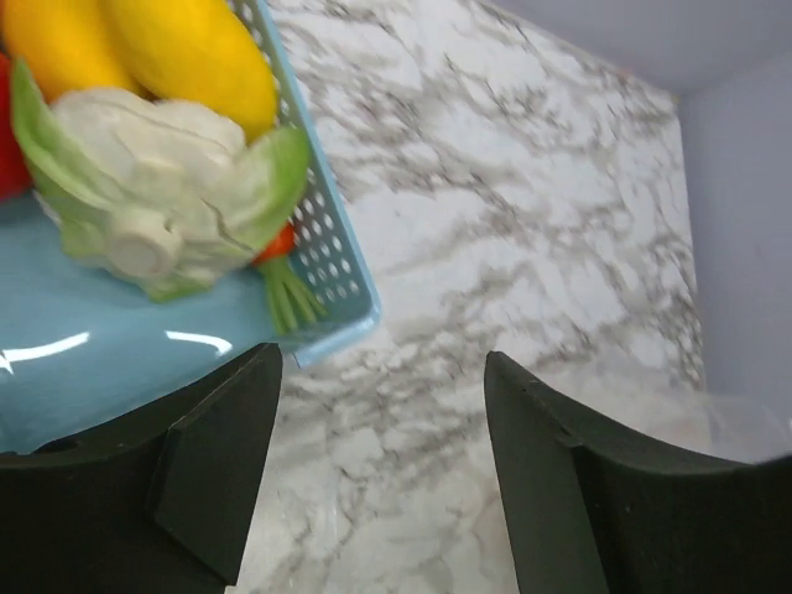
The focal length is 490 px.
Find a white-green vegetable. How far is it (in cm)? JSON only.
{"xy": [161, 197], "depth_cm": 22.3}
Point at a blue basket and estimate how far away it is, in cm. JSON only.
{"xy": [92, 352], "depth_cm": 28.4}
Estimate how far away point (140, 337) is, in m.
0.30
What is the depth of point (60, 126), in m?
0.20
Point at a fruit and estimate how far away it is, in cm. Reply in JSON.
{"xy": [188, 50], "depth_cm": 23.3}
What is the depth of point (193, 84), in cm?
24.2
